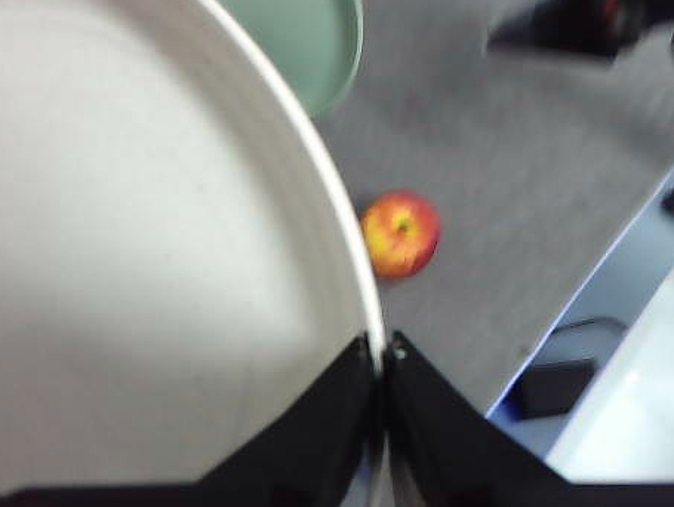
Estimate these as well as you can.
(1) how much deeper in the frame is the point at (499, 160) than the point at (372, 427)
I need it in cm.
Solution: About 55.3 cm
(2) Estimate how far the point at (217, 343) lies from the point at (166, 240) in the physical scene. I need it in cm.
Solution: About 2.7 cm
(3) Let me know the depth of the point at (433, 70). I need it in cm.
Solution: About 74.9 cm
(4) As seen in the photo, which lies farther from the camera: the point at (166, 240) or the point at (559, 270)?
Solution: The point at (559, 270)
